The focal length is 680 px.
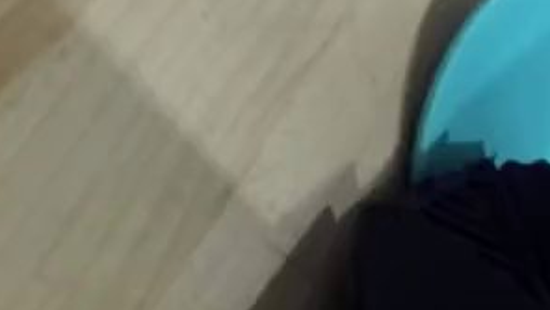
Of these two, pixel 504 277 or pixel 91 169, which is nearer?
pixel 91 169

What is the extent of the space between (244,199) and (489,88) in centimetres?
9.1

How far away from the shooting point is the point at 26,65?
0.09 metres

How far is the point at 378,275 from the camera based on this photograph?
0.14 meters

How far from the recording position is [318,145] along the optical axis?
14.9cm

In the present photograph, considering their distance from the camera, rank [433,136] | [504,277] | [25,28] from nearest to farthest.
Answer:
[25,28], [504,277], [433,136]

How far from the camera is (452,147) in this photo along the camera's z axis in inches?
7.30

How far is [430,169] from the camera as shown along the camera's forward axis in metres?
0.18

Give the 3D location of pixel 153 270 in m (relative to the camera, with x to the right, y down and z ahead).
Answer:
(-0.019, 0.019, 0.113)

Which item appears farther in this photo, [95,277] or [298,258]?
[298,258]

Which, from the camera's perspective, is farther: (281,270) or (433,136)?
(433,136)

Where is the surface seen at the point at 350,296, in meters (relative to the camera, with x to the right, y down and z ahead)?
(0.019, 0.036, 0.173)

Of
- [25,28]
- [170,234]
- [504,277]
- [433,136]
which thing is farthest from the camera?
[433,136]

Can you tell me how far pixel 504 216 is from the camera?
0.528ft

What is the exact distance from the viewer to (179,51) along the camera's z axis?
0.364 feet

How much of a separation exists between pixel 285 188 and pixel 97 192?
0.05m

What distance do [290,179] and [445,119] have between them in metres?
0.06

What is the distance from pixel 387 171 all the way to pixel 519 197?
3.4 centimetres

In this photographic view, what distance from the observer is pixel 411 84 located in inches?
6.92

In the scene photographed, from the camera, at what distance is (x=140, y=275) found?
111 mm

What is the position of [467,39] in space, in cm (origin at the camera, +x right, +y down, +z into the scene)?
(5.3, -3.2, 18.1)

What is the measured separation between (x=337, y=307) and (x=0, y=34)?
106 millimetres
